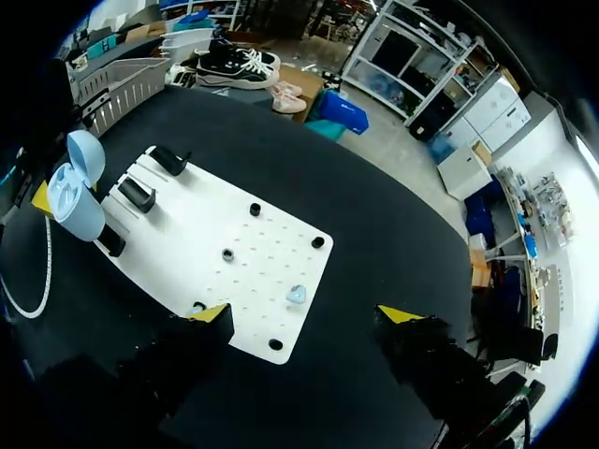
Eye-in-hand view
1. Give the depth of the stands at 137,194 relative to the camera.
15.5 cm
2. Give the depth of the light blue earbud at 297,295 relative to the camera.
16.8 cm
3. Give the depth of the point at 417,258 relative to the camera.
29.1 cm
4. Give the depth of the point at 301,115 relative to the camera.
93.0 cm
5. Give the depth of the point at 276,354 relative to the camera.
16.9 cm
6. Give the depth of the point at 229,283 relative to the camera.
18.2 cm
